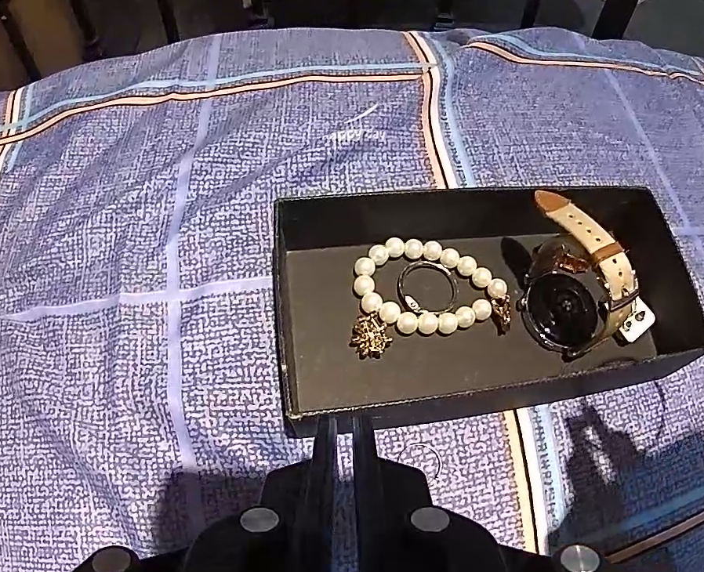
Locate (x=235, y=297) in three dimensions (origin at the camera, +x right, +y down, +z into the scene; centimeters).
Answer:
(-5.5, 0.5, 22.5)

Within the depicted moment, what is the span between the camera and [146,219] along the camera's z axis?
242 mm

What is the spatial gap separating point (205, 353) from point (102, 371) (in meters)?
0.05

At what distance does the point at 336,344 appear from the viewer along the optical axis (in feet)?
0.71

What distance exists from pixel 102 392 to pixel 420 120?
0.758 feet

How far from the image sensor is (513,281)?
0.781 feet

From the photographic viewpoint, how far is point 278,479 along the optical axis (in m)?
0.10

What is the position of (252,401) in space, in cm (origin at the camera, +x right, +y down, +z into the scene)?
(-4.3, 5.0, 20.1)

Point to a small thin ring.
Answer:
(420,457)

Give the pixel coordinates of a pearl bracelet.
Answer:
(430, 285)

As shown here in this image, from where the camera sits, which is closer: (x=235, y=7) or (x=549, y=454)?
(x=549, y=454)

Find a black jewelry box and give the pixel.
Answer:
(473, 385)

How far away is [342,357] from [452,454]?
0.216ft

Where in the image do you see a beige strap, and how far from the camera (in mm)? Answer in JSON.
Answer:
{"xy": [617, 273], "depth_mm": 178}

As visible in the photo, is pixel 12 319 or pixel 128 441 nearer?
pixel 128 441

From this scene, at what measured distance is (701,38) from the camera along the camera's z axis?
1.31 m

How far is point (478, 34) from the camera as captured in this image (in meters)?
0.33

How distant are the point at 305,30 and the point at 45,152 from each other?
21.8cm

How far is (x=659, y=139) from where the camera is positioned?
0.29 metres

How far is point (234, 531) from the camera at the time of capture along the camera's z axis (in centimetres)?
7.5

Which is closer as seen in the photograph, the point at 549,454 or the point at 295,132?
the point at 549,454
